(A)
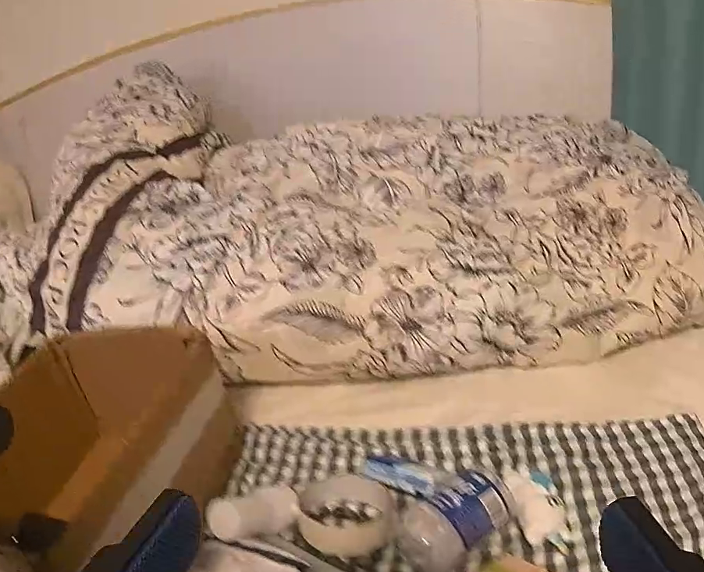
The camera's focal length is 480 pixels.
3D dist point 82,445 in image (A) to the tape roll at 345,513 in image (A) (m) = 0.343
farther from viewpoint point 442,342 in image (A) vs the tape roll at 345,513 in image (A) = point 442,342 in image (A)
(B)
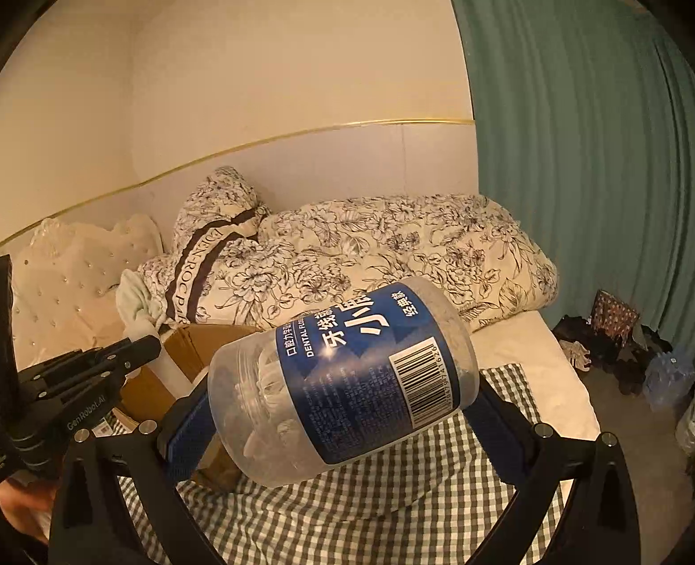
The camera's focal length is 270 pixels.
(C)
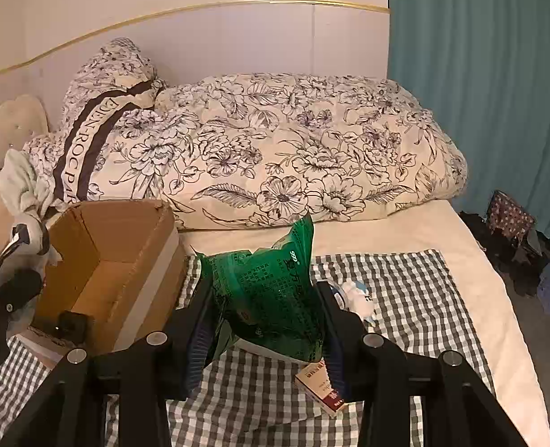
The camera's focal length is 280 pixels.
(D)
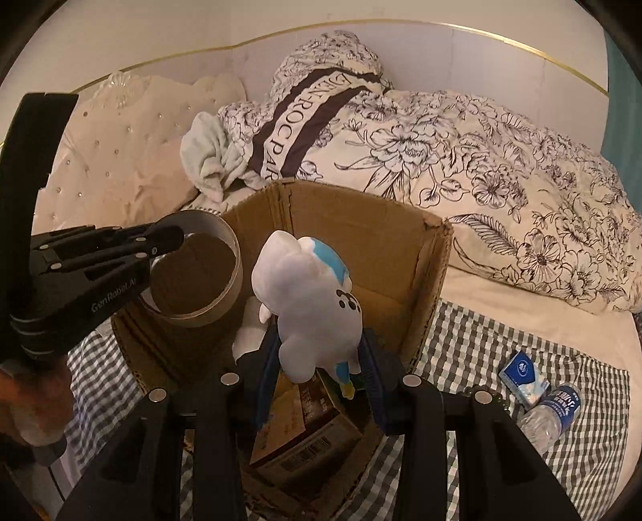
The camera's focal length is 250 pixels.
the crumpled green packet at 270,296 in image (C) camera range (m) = 0.110
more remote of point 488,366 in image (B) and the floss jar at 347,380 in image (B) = point 488,366 in image (B)
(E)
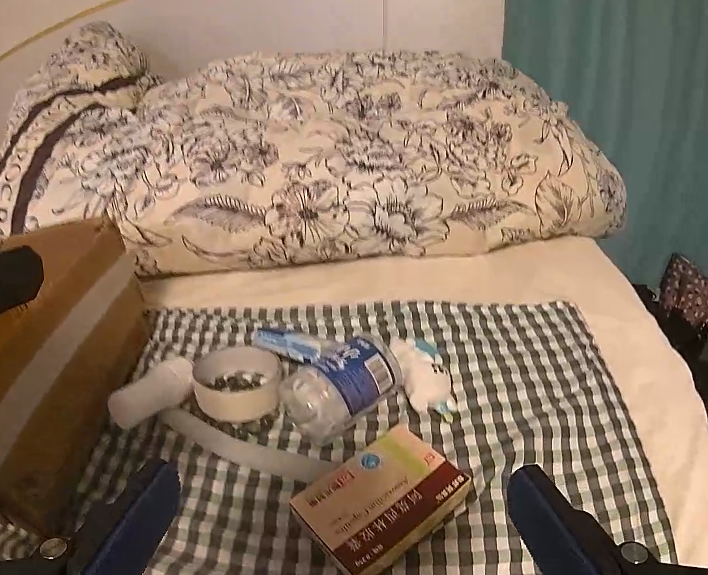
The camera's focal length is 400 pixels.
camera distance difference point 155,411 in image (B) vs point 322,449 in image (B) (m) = 0.328
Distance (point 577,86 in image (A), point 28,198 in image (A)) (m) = 1.880
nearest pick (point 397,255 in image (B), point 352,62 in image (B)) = point 397,255 in image (B)
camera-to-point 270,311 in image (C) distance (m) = 0.110
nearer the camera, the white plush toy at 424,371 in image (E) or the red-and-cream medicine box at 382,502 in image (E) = red-and-cream medicine box
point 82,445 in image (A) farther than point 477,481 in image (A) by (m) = 0.156
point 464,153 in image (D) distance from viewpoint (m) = 0.333
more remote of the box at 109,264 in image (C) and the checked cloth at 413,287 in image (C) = box
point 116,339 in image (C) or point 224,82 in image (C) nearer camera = point 116,339 in image (C)
